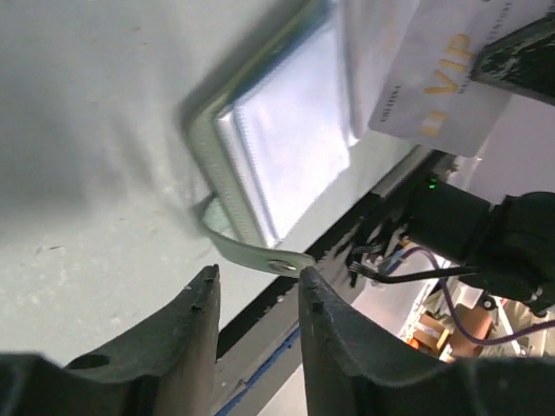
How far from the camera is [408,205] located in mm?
396

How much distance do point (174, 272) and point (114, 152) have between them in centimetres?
6.5

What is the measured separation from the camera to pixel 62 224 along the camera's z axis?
124 millimetres

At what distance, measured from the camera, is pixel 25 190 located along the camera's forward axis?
11.0cm

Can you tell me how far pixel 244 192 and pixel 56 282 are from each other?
0.264 feet

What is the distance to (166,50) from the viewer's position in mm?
128

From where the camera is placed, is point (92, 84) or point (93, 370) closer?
point (93, 370)

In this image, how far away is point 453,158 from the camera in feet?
1.608

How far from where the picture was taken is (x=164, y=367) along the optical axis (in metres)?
0.070

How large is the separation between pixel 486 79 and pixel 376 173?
14.7 centimetres

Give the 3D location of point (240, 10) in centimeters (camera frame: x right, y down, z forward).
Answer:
(-1.2, -6.3, 14.6)

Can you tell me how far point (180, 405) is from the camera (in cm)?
6.7

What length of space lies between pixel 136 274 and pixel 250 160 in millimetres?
60

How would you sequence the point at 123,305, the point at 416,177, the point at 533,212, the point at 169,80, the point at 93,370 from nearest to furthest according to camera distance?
the point at 93,370, the point at 169,80, the point at 123,305, the point at 533,212, the point at 416,177

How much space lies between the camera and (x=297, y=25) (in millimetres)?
170

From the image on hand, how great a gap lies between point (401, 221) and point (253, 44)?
0.275 meters

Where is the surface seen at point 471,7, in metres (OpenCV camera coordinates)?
(0.074, -0.077, 0.177)

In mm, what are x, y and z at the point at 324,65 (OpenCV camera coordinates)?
(19, -59, 189)

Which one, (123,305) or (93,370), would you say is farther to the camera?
(123,305)

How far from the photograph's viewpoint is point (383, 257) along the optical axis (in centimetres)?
40.0

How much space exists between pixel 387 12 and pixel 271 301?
17.0 cm

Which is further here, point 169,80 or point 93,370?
point 169,80

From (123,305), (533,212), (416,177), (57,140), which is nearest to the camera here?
(57,140)
